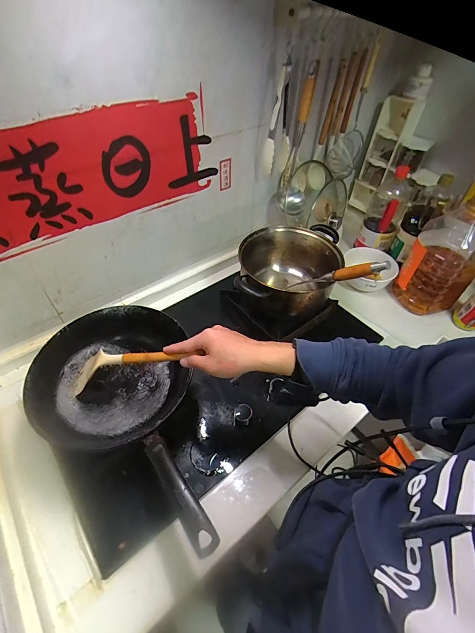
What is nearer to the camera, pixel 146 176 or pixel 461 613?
pixel 461 613

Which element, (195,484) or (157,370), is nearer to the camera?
(195,484)

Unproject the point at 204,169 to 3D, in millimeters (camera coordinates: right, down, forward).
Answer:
(-78, -351, 716)

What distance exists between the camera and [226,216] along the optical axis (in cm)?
86.5

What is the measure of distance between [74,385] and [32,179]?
384 mm

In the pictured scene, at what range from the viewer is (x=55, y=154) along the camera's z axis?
51.6 cm

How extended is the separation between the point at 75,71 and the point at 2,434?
2.204 feet

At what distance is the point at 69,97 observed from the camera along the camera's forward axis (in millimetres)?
478

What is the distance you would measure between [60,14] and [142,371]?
0.581 meters

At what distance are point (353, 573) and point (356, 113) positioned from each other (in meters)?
1.049

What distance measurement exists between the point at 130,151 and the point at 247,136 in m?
0.285

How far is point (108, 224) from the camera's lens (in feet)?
2.147

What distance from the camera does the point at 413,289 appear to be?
0.866m

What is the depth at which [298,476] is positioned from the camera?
1.897ft

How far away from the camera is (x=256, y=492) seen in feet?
1.851

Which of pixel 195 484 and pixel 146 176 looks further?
pixel 146 176

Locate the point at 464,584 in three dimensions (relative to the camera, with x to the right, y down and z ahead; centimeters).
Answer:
(13.9, 16.5, 18.3)

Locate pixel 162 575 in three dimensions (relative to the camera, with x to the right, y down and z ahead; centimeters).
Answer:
(-12.0, 41.8, 48.3)

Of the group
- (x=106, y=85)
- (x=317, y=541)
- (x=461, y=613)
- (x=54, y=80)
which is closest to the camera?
(x=461, y=613)

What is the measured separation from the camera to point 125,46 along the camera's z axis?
1.562 ft

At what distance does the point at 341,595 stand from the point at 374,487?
0.355 ft

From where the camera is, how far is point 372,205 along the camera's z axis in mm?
1000

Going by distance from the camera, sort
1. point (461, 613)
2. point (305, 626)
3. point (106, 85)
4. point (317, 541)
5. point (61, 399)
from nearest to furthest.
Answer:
point (461, 613) < point (305, 626) < point (317, 541) < point (106, 85) < point (61, 399)
